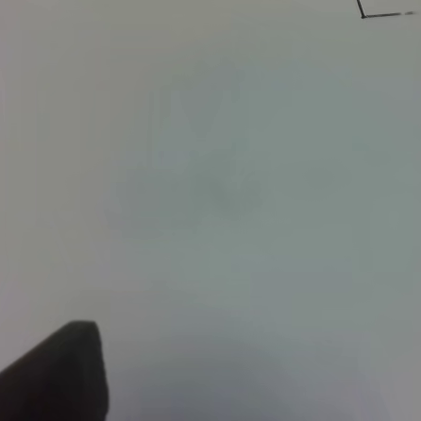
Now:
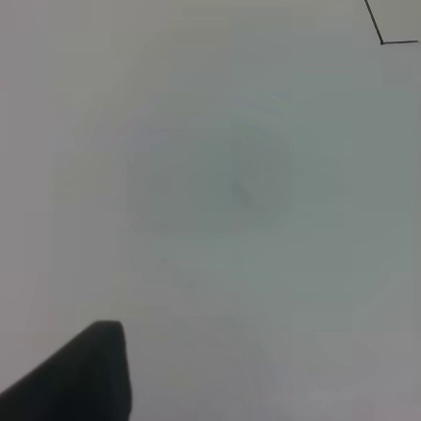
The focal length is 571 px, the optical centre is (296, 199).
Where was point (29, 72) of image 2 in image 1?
out of view
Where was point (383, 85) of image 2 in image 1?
[365, 67]
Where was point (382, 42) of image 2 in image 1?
[363, 16]
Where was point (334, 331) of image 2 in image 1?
[320, 339]
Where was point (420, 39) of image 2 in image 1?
[403, 11]
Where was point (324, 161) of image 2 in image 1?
[306, 156]
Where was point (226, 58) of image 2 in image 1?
[201, 41]
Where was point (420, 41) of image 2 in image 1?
[403, 13]
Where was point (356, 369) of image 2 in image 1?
[341, 376]
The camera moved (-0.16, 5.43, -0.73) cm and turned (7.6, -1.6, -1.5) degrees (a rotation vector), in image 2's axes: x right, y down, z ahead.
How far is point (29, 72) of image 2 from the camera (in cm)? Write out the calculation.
Match in image 1: out of view, so can't triangulate
Estimated depth ≈ 47.0 cm
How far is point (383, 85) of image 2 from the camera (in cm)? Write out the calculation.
Match in image 1: (365, 67)
Lens distortion: small
Without the rotation = (365, 67) rotated by (-7.6, 1.6, 1.5) degrees = (382, 147)
Disparity in y = 147 - 85 = 62 px
Pixels from centre = 147 - 199 = -52 px
Depth = (focal length · move down - pixels from centre · move ahead) / disparity = (571 · 5.43 - (-52) · (-0.73)) / 62 = (3100.53 - 37.96) / 62 = 3062.57 / 62 = 49.4 cm
